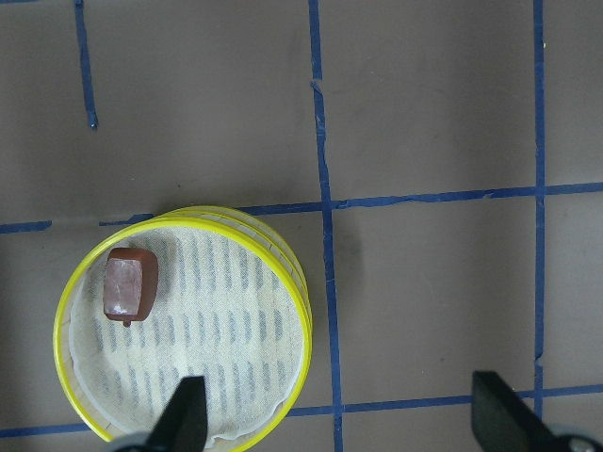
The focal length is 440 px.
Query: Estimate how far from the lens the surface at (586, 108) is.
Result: 0.470 meters.
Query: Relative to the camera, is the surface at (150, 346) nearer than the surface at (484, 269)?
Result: Yes.
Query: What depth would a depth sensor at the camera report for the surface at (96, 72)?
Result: 0.457 meters.
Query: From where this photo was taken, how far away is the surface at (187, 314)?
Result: 0.414 meters.
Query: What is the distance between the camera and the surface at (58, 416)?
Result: 0.506 meters.
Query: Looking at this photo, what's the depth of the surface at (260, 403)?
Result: 0.418 meters.
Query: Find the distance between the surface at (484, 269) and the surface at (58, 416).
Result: 0.517 meters.
